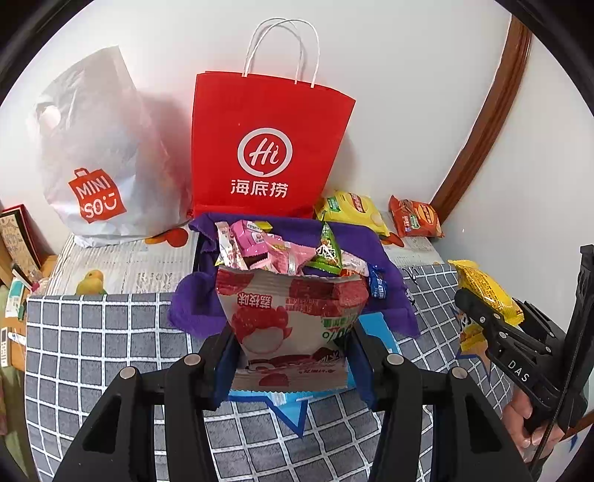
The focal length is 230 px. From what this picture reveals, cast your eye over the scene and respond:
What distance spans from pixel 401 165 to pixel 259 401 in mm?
589

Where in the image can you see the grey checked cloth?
(92, 333)

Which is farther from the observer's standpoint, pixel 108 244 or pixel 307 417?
pixel 108 244

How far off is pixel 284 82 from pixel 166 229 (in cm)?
30.8

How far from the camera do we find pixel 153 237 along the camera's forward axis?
0.355 meters

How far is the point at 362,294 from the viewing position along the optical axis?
0.297 feet

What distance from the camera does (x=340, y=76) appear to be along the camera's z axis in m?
0.315

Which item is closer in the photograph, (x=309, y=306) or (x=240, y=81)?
(x=309, y=306)

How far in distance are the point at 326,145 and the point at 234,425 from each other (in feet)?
1.308

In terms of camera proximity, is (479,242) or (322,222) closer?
(322,222)

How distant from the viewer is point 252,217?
0.395 metres

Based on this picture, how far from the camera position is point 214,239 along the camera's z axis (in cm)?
34.7

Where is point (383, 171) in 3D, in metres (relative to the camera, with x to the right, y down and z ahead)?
(0.228, -0.217, 0.515)

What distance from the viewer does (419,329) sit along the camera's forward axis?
0.345 metres

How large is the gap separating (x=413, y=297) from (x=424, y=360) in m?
0.125

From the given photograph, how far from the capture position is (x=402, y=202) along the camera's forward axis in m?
0.557

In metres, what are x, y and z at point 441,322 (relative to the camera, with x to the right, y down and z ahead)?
(0.293, 0.127, 0.367)

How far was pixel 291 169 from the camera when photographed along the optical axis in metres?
0.349

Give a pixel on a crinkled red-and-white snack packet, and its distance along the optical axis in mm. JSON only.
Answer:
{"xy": [291, 315], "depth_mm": 82}
